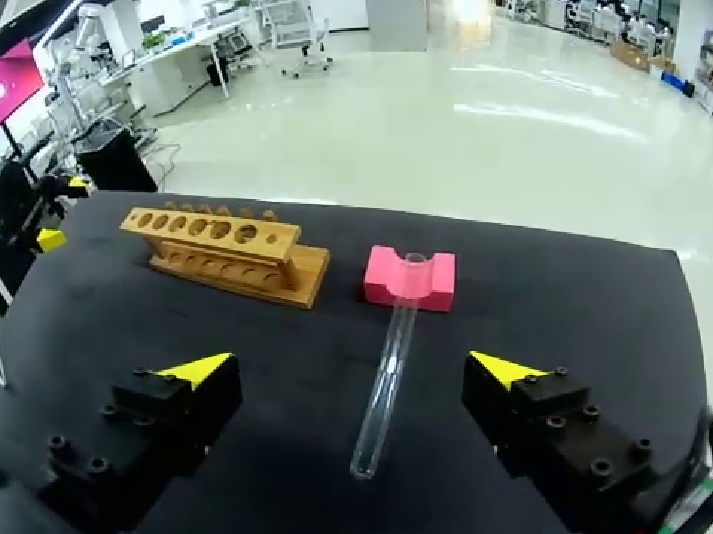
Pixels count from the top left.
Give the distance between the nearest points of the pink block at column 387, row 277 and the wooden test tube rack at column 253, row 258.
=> about 5 centimeters
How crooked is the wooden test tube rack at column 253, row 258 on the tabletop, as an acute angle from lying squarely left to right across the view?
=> about 14°
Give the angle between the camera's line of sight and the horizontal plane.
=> about 53°
